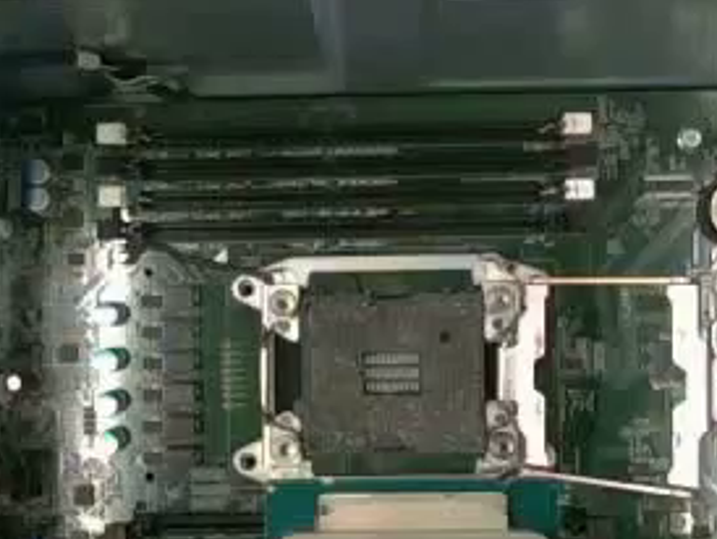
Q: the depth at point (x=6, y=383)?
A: 13.1 in
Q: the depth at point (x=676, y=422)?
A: 13.3 in
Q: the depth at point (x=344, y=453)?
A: 13.2 in
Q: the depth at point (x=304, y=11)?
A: 10.0 in
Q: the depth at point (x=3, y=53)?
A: 11.2 in
